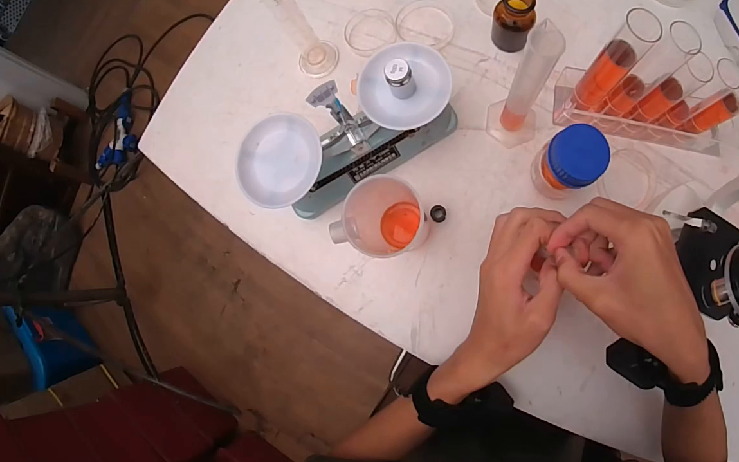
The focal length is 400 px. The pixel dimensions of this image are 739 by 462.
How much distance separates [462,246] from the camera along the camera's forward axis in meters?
0.39

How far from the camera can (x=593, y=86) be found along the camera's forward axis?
0.29m

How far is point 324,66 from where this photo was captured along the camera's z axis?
426 mm

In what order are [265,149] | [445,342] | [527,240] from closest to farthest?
1. [527,240]
2. [265,149]
3. [445,342]

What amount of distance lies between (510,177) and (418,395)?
0.766 ft

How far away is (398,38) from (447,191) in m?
0.18

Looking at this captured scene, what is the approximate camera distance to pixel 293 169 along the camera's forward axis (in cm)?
32.3

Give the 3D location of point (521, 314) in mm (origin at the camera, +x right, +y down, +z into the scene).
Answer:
(109, 64, 270)

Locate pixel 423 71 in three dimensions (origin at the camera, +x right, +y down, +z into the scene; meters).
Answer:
(0.044, -0.135, 0.313)

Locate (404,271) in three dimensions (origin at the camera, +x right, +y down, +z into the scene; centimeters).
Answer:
(3.5, 4.0, 39.7)

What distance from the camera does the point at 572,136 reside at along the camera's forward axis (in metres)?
0.27

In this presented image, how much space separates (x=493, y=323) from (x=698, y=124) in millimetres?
305

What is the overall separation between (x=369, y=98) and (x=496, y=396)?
0.983 ft

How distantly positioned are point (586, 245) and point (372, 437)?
0.899 feet

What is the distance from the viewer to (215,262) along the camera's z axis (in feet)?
4.16

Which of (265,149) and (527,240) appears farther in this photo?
(265,149)

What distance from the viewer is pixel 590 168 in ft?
0.90

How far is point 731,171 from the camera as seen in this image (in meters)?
0.32

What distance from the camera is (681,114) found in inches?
11.76

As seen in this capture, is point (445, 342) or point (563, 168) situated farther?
point (445, 342)

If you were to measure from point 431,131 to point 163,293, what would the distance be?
128.0 centimetres

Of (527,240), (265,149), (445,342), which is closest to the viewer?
(527,240)
